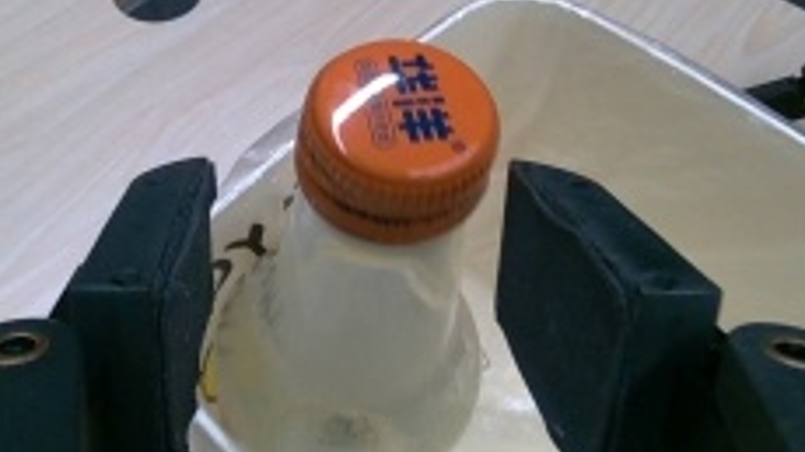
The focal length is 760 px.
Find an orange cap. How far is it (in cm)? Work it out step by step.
Location: (400, 124)
Endpoints: (372, 240), (421, 43)
Size in pixels = sqrt((421 - 372)^2 + (240 - 43)^2) = 203 px
Real size: about 2.4 cm
Depth = focal length * real size / size in pixels = 760 * 2.4 / 203 = 9.0 cm
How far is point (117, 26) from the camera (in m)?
0.409
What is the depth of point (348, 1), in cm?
42.5
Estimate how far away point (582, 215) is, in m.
0.089
